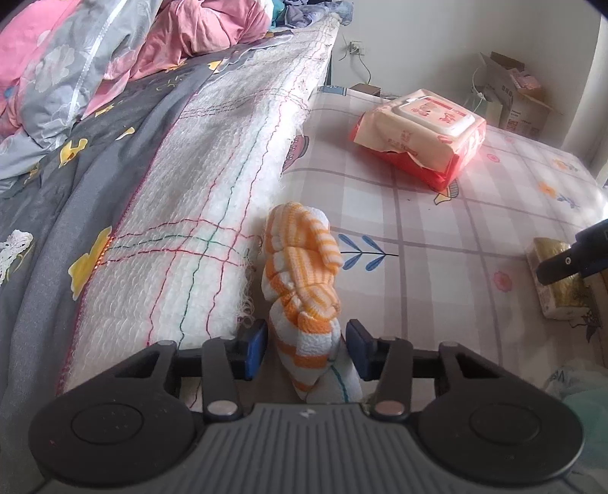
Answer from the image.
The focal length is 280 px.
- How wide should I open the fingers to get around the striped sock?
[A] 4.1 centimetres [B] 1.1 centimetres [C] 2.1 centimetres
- [A] 4.1 centimetres
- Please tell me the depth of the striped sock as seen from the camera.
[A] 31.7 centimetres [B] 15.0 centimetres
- [B] 15.0 centimetres
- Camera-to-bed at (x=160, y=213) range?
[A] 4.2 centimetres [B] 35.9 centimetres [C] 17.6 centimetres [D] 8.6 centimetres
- [C] 17.6 centimetres
